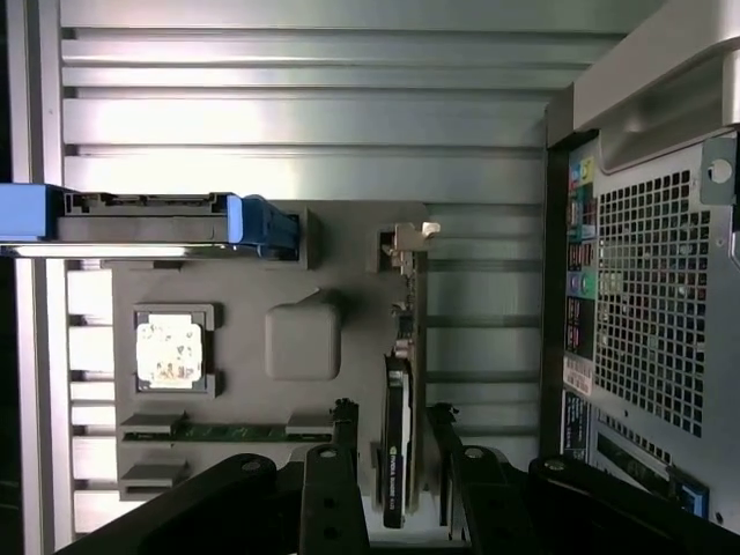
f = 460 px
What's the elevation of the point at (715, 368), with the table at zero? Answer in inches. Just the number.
5.7
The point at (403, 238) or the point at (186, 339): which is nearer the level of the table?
point at (186, 339)
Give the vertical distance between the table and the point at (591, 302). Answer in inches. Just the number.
1.8
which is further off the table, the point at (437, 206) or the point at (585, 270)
point at (585, 270)
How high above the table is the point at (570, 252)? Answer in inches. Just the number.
0.8
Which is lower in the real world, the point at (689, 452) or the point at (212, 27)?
point at (212, 27)
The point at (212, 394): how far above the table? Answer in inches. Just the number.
0.7
